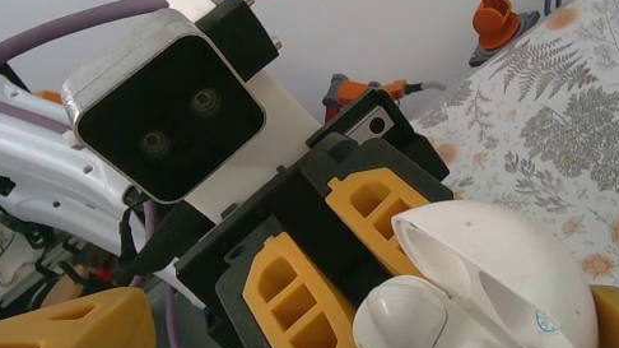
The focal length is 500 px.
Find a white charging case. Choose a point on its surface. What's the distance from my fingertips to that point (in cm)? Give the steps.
Where the fingertips would meet: pixel (362, 312), depth ≈ 9.4 cm
White charging case: pixel (512, 290), depth ≈ 7.9 cm
Forward = object depth - fingertip depth = 7.9 - 9.4 = -1.5 cm
Right of the fingertips ≈ 2.4 cm
Down from the fingertips ≈ -0.9 cm
Straight-line distance = √(forward² + right² + down²) = √((-1.5)² + 2.4² + (-0.9)²) = 3.0 cm
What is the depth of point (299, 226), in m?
0.171
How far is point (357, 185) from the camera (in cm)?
14.5
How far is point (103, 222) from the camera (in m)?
0.405
